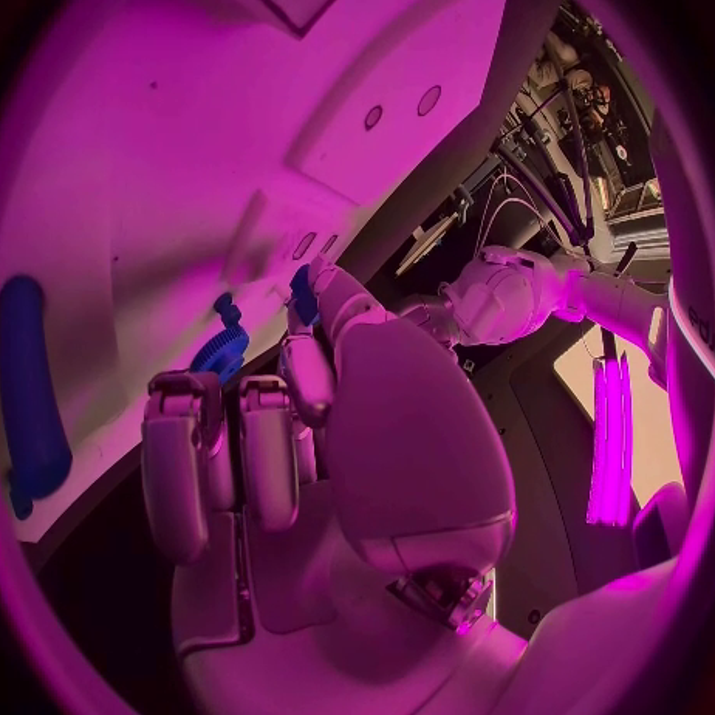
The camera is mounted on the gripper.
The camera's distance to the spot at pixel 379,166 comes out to 13 cm.
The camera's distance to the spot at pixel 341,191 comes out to 12 cm.
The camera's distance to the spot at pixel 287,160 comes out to 8 cm.
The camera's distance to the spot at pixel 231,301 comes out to 12 cm.
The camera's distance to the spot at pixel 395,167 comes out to 15 cm.
